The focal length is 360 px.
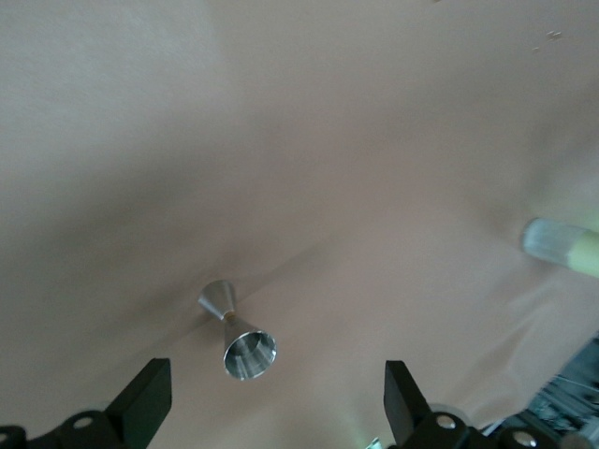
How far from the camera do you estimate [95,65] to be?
0.299 m

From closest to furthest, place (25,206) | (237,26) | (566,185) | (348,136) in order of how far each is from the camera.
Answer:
1. (25,206)
2. (237,26)
3. (348,136)
4. (566,185)

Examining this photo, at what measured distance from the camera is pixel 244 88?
36.0 cm

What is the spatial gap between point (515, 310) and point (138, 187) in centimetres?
71.9

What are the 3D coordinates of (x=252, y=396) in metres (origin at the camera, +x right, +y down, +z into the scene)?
(-0.066, 0.220, 0.474)

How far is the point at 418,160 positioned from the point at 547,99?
0.281 m

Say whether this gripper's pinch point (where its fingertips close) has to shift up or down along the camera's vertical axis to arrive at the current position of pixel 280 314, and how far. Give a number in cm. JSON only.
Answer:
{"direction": "down", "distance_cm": 4.7}

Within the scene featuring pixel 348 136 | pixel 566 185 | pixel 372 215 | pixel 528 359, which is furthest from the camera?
pixel 528 359

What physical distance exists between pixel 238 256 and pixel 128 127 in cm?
17.1

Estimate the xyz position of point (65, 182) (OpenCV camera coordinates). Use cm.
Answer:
(-20.6, -4.0, 31.3)

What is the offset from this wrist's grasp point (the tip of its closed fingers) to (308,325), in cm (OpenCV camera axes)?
(1.8, 6.8, 32.1)

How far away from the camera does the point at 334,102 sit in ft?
1.344

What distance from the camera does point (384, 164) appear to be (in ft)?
1.529

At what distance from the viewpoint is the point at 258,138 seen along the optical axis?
1.252 feet

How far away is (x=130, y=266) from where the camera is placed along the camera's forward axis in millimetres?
358

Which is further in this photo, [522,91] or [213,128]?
[522,91]

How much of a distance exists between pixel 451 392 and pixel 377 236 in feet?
1.339

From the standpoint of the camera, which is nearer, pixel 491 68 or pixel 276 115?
pixel 276 115

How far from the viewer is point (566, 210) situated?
701mm

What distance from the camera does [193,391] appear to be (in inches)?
16.97

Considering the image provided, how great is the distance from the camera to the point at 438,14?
1.442ft

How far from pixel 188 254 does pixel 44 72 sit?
0.199 meters

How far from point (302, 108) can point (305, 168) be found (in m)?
0.066

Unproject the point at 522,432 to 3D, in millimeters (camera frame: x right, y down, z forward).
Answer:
(59, 55, 96)

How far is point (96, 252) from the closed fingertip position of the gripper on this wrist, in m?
0.258

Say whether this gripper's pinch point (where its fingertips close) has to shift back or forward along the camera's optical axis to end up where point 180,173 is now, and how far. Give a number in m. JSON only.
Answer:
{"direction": "forward", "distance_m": 0.191}

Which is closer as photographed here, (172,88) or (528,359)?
(172,88)
